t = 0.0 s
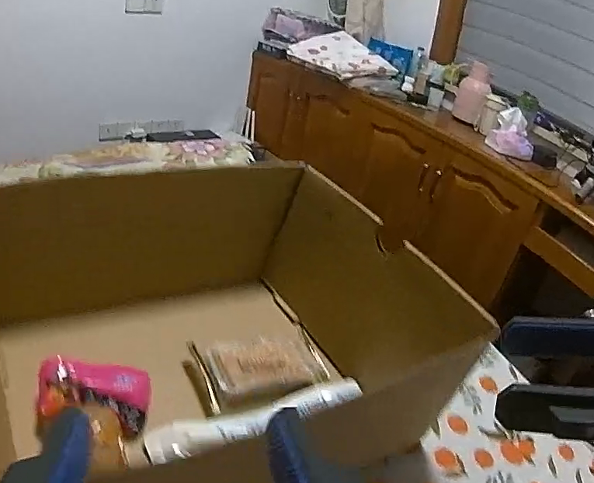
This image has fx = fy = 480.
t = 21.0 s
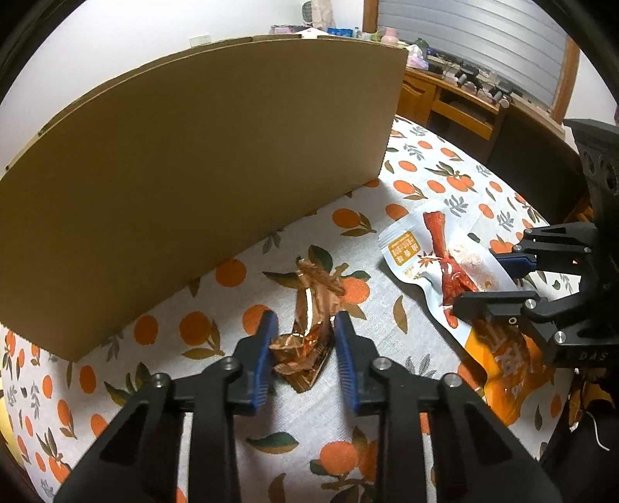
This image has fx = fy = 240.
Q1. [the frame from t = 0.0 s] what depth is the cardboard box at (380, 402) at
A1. 22.9cm

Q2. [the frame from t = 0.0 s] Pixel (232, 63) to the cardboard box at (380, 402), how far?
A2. 223.6cm

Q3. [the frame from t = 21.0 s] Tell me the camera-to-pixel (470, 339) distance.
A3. 11.6cm

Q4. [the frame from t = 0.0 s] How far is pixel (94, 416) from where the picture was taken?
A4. 25.7cm

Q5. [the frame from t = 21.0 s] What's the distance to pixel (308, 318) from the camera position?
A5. 11.1cm

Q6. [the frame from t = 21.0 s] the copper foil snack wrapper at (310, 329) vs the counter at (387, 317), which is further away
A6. the counter

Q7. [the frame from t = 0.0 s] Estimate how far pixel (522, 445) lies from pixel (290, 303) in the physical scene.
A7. 25.9cm

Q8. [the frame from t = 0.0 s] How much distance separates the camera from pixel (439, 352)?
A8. 32.1cm

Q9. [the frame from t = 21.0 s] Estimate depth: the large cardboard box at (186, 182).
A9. 9.1cm

